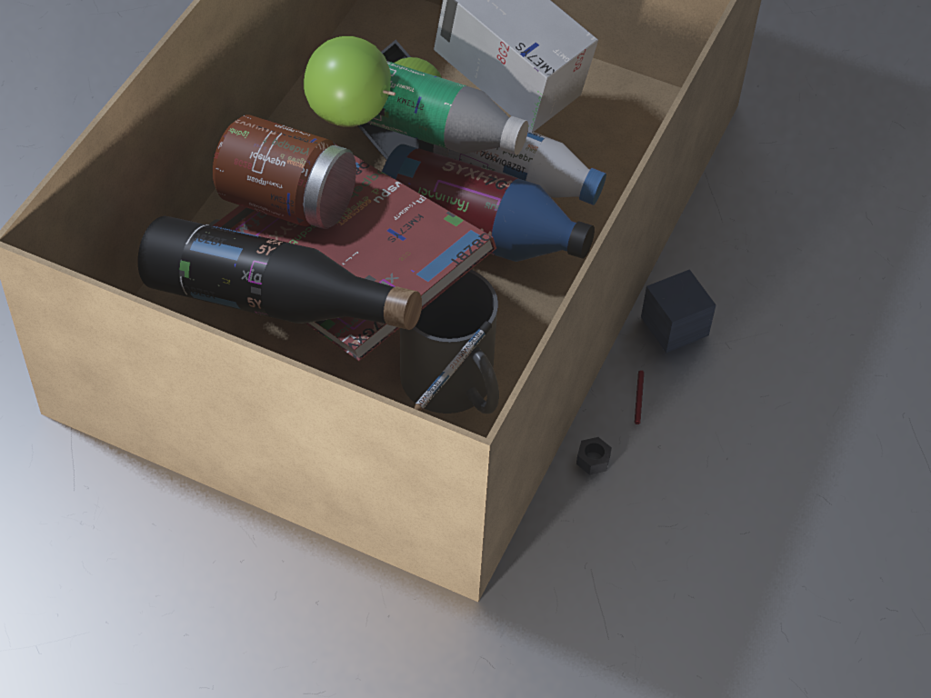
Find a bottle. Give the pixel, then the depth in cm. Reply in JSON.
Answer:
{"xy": [447, 114], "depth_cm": 142.5}

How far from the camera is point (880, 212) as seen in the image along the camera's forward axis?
5.169ft

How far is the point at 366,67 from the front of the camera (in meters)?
1.380

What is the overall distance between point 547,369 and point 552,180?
0.981 feet

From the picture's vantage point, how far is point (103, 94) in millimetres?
1637

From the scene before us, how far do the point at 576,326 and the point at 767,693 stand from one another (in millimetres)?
311

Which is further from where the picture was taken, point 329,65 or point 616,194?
point 616,194

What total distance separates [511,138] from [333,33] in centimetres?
34.7

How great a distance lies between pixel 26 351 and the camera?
52.80 inches

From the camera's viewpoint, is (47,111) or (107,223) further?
(47,111)

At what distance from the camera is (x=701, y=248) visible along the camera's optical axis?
1.543 metres

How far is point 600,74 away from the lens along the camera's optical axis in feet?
5.476

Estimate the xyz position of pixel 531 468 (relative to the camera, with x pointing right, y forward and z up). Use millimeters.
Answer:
(51, 1325, -93)

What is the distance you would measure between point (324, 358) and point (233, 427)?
18.4cm

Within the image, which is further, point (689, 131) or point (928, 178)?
point (928, 178)

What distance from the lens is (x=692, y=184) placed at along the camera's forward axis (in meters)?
1.564

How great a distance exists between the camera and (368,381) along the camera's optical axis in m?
1.441

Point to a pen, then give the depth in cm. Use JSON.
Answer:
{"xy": [453, 366], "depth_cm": 132.4}

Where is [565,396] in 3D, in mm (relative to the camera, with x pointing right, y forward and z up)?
(79, 1347, -38)
